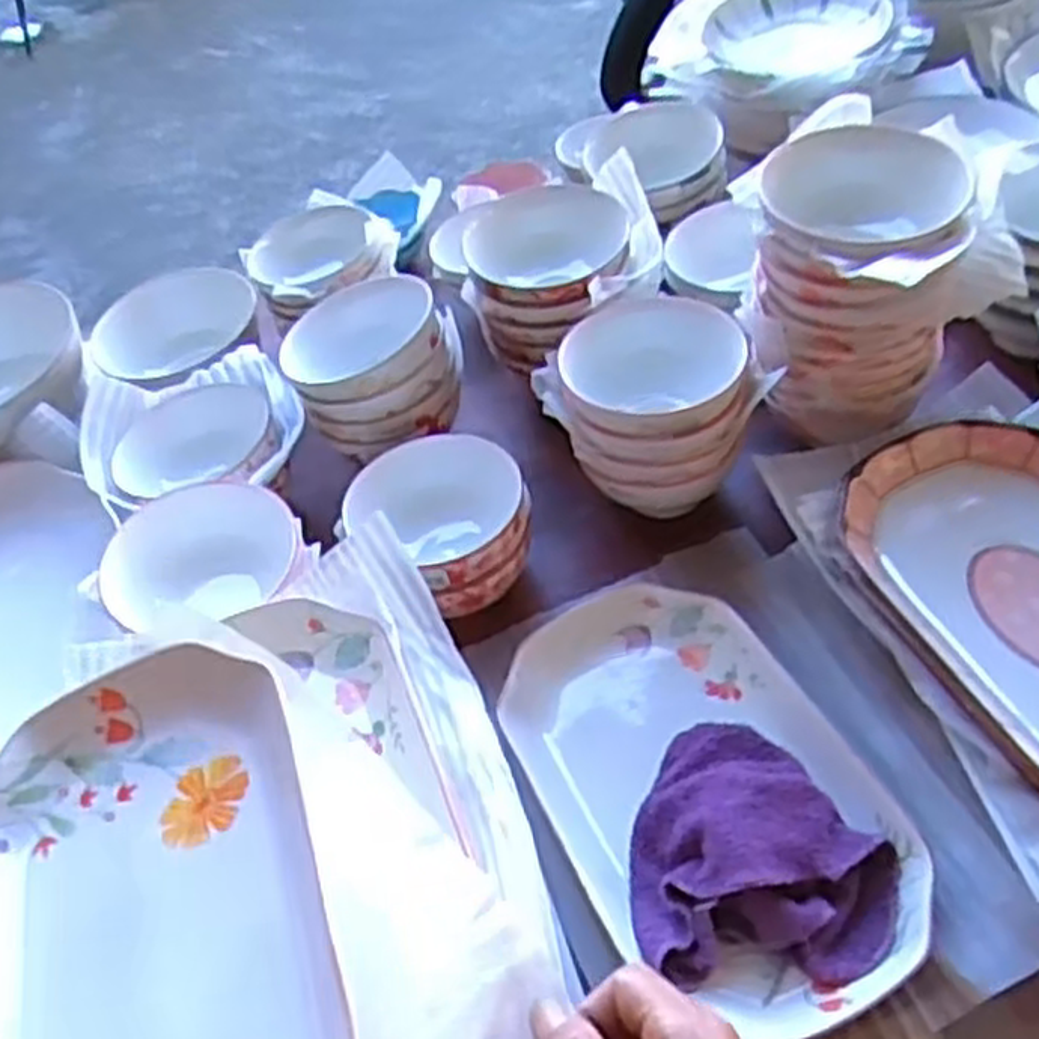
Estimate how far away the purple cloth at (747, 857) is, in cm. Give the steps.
Edge pixels: (628, 859), (898, 859)
Actual span ≈ 15.1 cm
Span in the image = 898 − 628 = 270 px
Focal length ≈ 1060 px
Depth = focal length × actual span ÷ span in the image = 1060 × 15.1 ÷ 270 = 59.3 cm
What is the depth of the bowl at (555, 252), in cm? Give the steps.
Edge pixels: (462, 245), (628, 245)
Actual span ≈ 12.8 cm
Span in the image = 628 − 462 = 166 px
Depth = focal length × actual span ÷ span in the image = 1060 × 12.8 ÷ 166 = 81.7 cm
